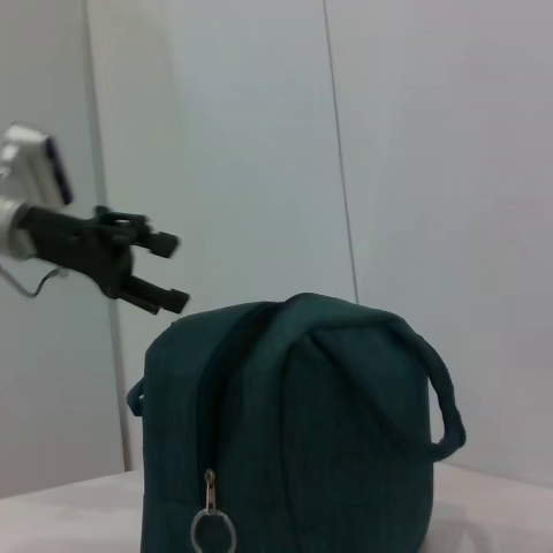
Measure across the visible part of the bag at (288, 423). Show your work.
Real size ≈ 21.7 cm
Opposite edges: (143, 423), (461, 423)
Size in pixels = 461 - 143 = 318 px
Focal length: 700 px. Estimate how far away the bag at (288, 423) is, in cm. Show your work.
Distance = focal length × real size / size in pixels = 700 × 21.7 / 318 = 47.8 cm
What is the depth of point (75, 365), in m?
1.494
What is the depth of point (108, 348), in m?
1.519
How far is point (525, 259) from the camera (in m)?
0.627
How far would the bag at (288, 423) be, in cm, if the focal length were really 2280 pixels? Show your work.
Distance = focal length × real size / size in pixels = 2280 × 21.7 / 318 = 155.6 cm
